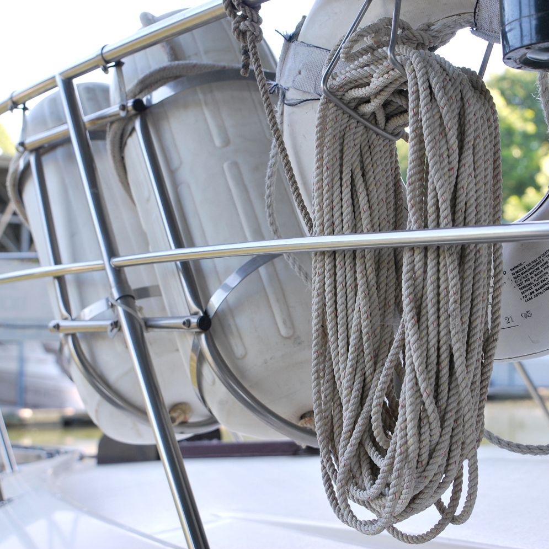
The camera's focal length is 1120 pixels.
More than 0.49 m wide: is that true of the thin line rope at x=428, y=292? No.
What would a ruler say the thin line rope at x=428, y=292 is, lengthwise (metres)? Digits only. 0.7
